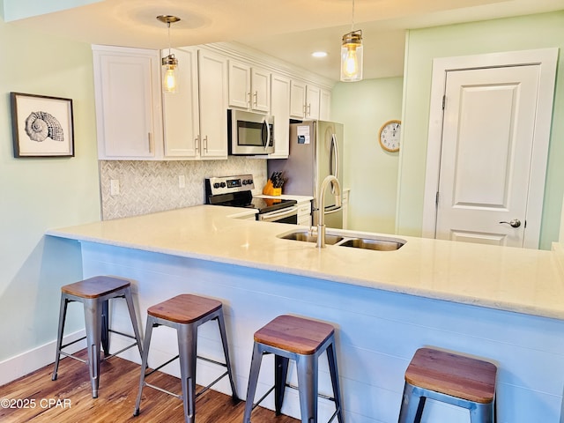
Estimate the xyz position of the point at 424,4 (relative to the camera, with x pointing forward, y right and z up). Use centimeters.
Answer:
(182, 67, 98)

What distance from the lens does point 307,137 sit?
14.1 feet

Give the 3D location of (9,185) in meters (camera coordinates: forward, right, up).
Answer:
(2.22, -1.58, 0.15)

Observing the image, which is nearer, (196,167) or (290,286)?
(290,286)

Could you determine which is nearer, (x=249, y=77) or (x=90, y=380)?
(x=90, y=380)

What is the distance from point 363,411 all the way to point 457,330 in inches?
24.5

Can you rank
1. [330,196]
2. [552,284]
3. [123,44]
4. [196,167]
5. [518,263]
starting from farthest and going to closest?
1. [330,196]
2. [196,167]
3. [123,44]
4. [518,263]
5. [552,284]

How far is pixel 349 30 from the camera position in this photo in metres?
2.99

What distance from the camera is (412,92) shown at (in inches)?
120

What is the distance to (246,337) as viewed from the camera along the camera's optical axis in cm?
210

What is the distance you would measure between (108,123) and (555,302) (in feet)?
8.71

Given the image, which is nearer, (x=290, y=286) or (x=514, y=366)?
(x=514, y=366)

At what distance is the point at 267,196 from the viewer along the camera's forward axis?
427 centimetres

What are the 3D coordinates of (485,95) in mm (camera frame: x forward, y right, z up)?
(2824, 1496, 853)

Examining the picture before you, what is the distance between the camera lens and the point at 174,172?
10.9ft

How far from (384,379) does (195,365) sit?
0.90m

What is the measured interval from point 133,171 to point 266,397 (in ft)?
6.30

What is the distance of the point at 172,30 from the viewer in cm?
224

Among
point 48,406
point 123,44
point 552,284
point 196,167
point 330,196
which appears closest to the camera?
point 552,284

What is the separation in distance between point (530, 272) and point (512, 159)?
1467mm

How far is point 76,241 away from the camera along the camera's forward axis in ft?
8.71

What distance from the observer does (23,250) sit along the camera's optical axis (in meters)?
2.35

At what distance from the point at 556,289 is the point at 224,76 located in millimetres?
2891
